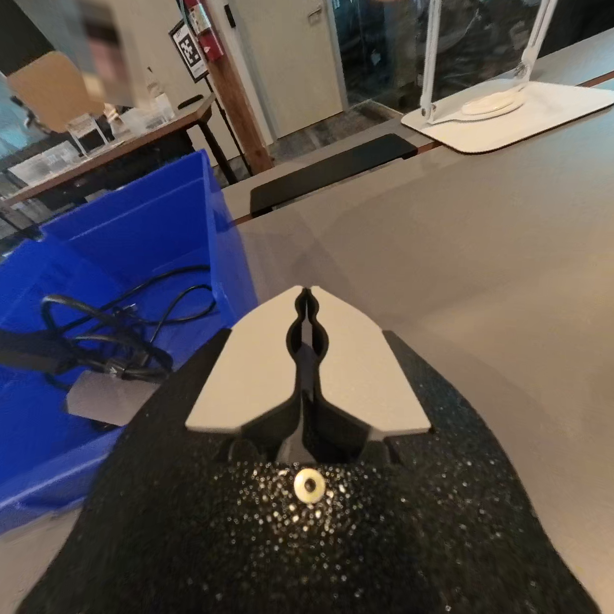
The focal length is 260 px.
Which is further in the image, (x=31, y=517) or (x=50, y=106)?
(x=50, y=106)

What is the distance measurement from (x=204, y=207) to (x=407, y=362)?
0.331 metres

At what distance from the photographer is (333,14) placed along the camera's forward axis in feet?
8.535

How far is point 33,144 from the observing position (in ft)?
9.878

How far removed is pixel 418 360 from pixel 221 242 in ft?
0.422

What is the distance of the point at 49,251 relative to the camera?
29.1 centimetres

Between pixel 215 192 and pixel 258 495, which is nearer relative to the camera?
pixel 258 495

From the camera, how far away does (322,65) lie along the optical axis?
2893mm

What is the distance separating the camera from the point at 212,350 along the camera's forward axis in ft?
0.284

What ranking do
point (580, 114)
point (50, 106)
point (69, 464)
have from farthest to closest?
point (50, 106), point (580, 114), point (69, 464)

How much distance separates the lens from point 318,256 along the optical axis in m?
0.268

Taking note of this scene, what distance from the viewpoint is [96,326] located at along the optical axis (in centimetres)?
27.1

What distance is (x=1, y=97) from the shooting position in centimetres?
273.4

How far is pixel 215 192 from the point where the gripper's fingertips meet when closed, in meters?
0.148

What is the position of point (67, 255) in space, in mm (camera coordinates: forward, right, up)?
(309, -287, 62)

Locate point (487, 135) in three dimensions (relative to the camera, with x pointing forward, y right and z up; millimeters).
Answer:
(313, 219, 209)

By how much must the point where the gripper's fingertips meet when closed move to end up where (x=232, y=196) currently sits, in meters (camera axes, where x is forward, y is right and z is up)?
(0.316, -0.133, 0.188)

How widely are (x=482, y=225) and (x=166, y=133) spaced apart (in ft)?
5.195

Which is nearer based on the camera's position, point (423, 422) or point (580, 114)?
point (423, 422)

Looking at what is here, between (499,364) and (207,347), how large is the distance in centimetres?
15.8

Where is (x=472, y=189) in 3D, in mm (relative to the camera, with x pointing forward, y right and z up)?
(261, 168, 120)

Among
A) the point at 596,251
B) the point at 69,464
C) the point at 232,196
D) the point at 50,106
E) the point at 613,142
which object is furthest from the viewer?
the point at 50,106

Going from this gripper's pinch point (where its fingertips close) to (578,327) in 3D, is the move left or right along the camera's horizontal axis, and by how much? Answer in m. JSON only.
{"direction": "right", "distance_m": 0.155}

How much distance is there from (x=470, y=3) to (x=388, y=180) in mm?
2975

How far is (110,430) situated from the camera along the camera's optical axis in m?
0.203

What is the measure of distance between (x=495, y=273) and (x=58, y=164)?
7.099ft

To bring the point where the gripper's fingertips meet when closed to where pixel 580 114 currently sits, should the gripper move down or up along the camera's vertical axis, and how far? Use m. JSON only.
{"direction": "up", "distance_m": 0.199}
